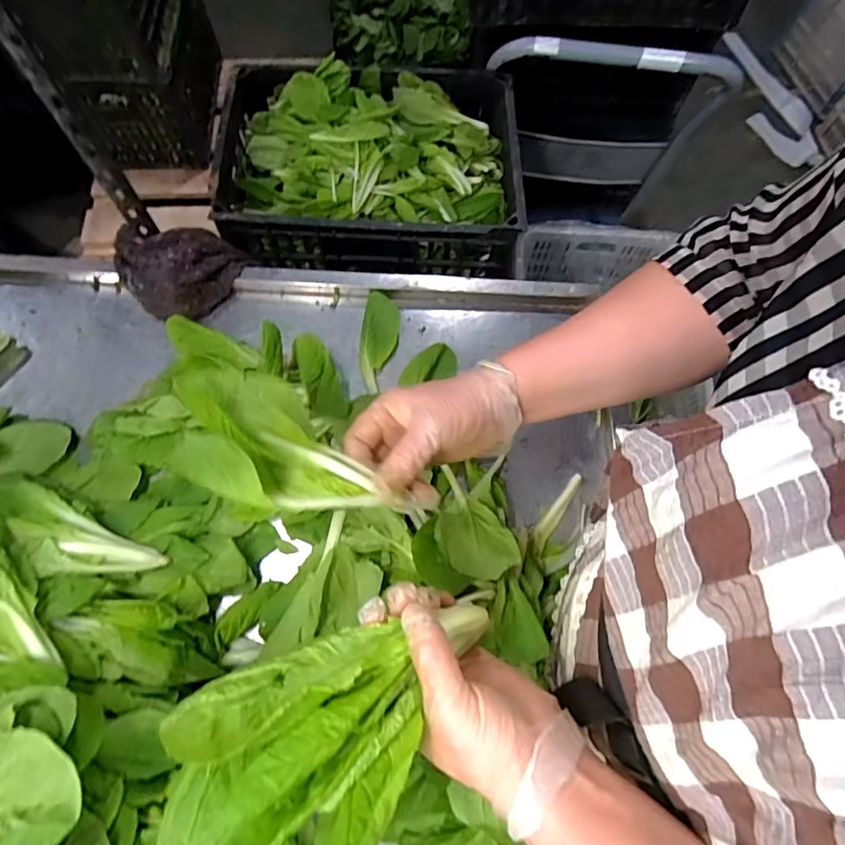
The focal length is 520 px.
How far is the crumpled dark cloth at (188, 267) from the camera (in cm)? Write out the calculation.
Opposite edges: (114, 263), (246, 263)
Physical size ≈ 14.7 cm
Apparent size = 246 - 114 = 132 px
Distance from the camera = focal length × physical size / apparent size = 520 × 14.7 / 132 = 57.9 cm
